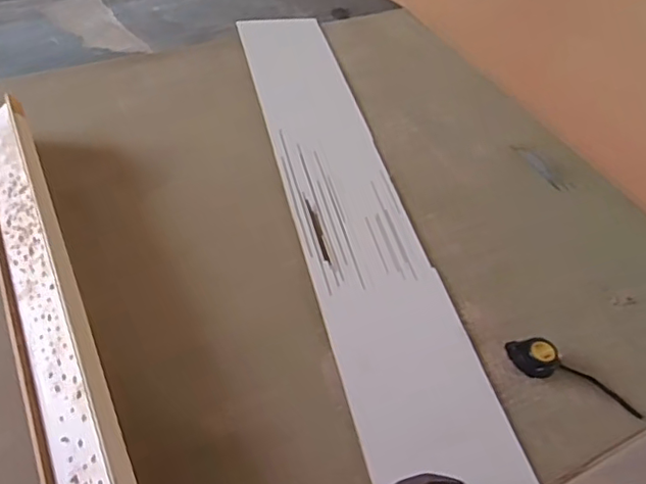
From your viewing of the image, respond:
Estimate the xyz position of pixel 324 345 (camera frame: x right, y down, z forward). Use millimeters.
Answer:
(1, 155, 850)

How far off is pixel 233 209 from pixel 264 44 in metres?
0.558

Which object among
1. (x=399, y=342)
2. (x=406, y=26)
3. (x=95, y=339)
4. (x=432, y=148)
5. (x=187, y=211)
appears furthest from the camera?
(x=406, y=26)

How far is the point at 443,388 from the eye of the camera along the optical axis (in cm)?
81.2

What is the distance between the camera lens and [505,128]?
47.71 inches

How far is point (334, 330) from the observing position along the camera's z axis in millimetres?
870

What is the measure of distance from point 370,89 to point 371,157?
226mm

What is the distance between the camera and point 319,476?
2.364 ft

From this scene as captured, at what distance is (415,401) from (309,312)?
0.683 ft

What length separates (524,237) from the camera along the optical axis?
102.8cm

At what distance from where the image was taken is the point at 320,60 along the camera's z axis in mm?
1376

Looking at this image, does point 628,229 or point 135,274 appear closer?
point 135,274

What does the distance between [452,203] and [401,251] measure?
0.163m

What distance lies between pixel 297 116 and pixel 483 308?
56.7 cm

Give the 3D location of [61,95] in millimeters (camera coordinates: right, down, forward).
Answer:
(-538, -301, 1177)

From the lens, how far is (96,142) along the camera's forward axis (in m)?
1.024

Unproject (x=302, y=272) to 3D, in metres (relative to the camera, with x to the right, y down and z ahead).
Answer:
(-0.034, 0.050, 0.936)

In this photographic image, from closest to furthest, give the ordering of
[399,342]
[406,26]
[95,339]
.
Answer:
[95,339], [399,342], [406,26]

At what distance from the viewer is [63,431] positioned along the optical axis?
0.682m

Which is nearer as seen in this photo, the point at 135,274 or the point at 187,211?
the point at 135,274

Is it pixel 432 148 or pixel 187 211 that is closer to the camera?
pixel 187 211

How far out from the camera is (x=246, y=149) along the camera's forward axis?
3.641 ft

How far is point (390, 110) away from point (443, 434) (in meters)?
0.735
